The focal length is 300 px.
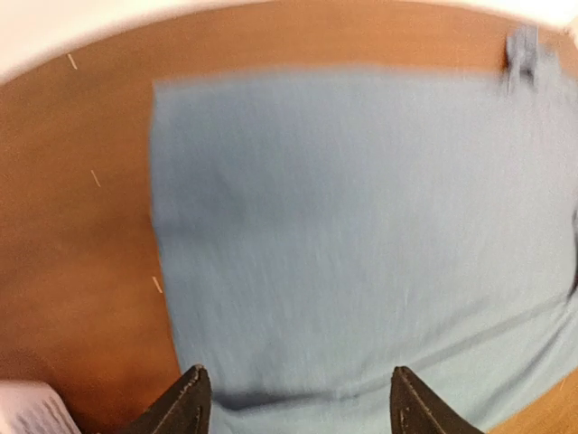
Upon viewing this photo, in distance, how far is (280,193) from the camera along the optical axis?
9.66 inches

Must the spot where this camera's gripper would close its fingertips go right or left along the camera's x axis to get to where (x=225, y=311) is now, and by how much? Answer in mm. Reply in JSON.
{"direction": "left", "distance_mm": 56}

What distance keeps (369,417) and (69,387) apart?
0.266 m

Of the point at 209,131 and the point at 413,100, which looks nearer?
the point at 209,131

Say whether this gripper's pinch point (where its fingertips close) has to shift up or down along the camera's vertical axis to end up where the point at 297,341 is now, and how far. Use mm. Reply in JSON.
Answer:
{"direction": "down", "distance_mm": 36}

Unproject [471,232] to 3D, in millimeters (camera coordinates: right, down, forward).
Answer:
(169, 6, 260)

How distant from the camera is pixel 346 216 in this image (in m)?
0.248

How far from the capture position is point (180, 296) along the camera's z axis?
0.221 m

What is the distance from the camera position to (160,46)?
26.3cm

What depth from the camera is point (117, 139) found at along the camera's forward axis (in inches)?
9.41

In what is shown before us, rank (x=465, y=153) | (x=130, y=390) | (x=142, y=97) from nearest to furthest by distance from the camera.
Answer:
(x=130, y=390) < (x=142, y=97) < (x=465, y=153)

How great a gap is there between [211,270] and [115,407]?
0.152 metres

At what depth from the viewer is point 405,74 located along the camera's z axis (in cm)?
28.8

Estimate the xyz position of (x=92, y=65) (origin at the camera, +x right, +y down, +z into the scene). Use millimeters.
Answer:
(-225, -177, 252)

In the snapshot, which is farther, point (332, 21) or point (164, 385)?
point (332, 21)

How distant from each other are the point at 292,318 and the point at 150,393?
135 millimetres

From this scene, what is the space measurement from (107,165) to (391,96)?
28.1 cm

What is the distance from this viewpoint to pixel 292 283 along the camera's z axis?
23.3 centimetres

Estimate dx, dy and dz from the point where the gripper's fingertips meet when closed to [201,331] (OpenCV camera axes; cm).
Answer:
(-7.4, 2.8, 12.5)

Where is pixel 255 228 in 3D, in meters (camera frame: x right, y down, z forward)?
(-0.033, 0.002, 0.238)

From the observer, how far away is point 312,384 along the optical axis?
0.219 metres

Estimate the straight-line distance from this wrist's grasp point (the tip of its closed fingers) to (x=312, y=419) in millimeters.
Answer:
158

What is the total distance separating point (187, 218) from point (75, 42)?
292mm

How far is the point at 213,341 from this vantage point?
218mm

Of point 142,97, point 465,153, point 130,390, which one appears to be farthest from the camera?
point 465,153

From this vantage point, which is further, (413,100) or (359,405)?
(413,100)

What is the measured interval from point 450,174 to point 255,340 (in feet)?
0.765
